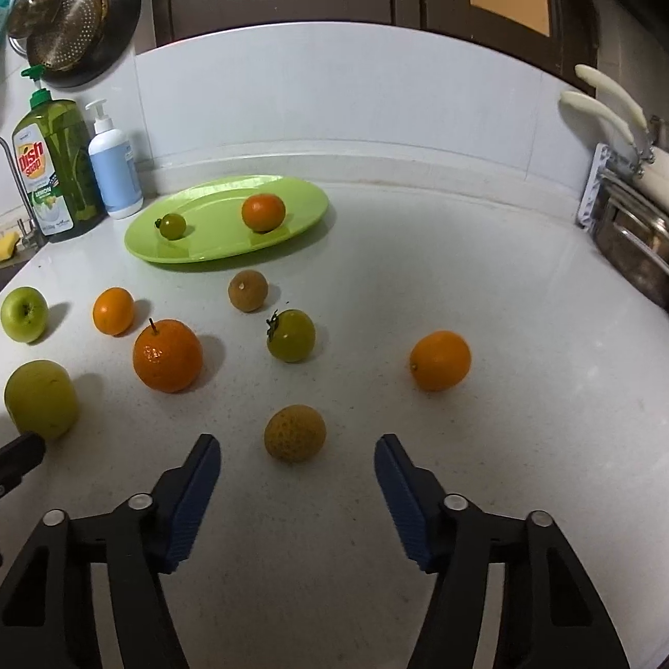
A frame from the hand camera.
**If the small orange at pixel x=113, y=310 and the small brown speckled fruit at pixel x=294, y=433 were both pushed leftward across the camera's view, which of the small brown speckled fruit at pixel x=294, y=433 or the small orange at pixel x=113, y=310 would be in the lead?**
the small orange

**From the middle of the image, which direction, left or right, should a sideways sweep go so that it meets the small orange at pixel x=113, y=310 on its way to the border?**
left

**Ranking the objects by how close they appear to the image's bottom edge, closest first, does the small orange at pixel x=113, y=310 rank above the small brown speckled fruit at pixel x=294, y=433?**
no

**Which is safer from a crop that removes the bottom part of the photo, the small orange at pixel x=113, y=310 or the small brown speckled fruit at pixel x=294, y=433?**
the small orange

